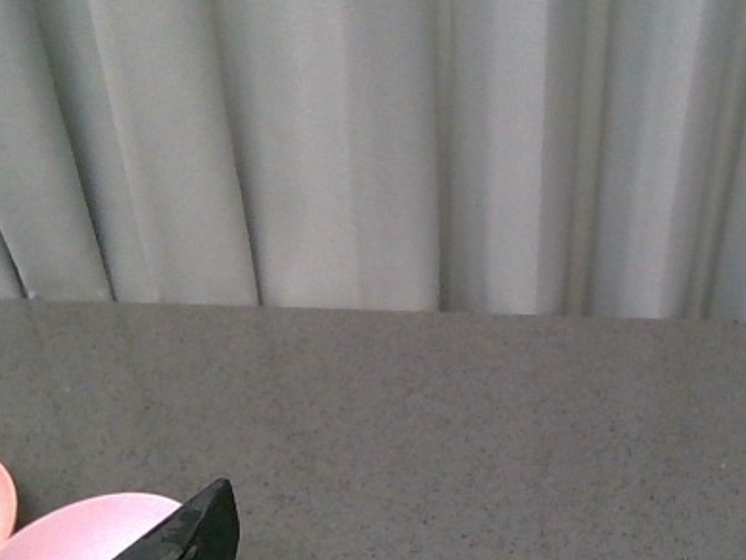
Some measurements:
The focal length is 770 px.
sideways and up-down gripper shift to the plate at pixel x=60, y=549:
Left: 24.3 cm, down: 25.4 cm
